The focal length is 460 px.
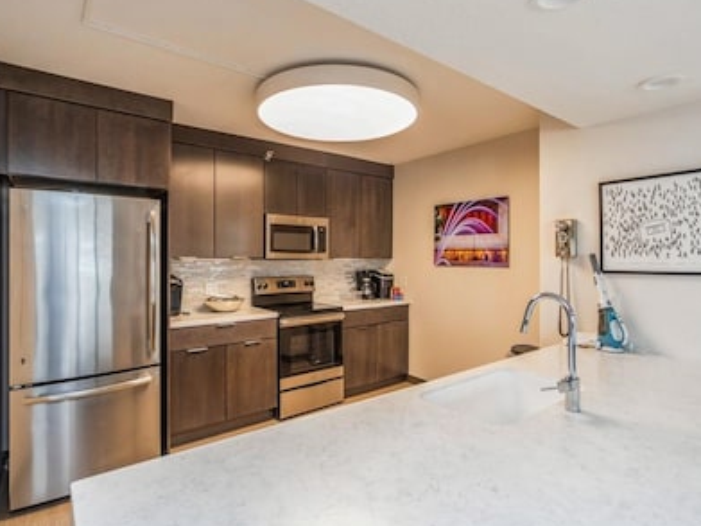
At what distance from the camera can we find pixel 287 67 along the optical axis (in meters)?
2.24

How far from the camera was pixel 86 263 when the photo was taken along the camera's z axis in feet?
8.43

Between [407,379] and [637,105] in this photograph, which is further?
[407,379]

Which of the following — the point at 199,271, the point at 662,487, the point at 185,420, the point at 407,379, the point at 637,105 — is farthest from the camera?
the point at 407,379

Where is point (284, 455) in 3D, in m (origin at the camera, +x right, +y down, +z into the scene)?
(-0.17, 0.49, 1.24)

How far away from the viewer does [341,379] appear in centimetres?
404

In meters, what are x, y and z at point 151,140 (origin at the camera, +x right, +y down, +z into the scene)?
(-1.23, -0.77, 2.79)

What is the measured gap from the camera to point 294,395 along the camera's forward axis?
3.73 metres

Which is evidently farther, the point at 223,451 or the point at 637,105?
the point at 637,105

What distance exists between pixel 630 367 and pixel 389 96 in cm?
172

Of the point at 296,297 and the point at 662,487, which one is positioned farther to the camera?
the point at 296,297

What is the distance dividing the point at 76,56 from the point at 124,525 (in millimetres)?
2187

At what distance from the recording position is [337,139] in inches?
108

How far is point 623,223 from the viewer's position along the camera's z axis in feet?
8.29

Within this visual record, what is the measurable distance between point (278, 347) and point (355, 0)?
2769 mm

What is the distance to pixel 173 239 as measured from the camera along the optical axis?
335 cm

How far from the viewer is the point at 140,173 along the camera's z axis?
2763 mm

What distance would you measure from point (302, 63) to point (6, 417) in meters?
2.47

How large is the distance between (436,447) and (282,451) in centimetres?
41

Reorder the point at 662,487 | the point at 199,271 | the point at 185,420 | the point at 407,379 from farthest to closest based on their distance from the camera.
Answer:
the point at 407,379 > the point at 199,271 > the point at 185,420 > the point at 662,487

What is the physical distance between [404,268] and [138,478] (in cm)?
374

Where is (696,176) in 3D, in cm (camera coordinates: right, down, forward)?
(172, -44, 225)

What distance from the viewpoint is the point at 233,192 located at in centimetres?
363
